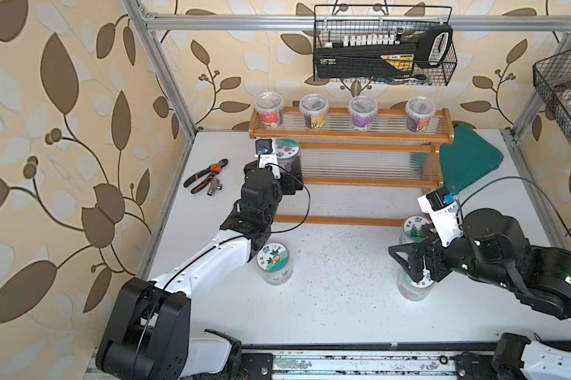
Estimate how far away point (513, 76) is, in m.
1.090
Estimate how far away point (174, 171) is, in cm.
117.3
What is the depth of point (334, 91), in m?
1.134
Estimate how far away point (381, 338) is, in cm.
80.4
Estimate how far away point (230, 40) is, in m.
0.995
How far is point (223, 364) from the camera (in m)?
0.632
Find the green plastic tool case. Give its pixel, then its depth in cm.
(465, 162), 76.8 cm
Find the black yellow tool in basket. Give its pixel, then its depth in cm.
(395, 56), 82.6 cm
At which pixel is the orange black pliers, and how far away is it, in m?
(209, 176), 1.098 m
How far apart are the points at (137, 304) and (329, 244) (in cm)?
55.8
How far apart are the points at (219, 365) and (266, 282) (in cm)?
26.3
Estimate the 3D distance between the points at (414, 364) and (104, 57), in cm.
101.8
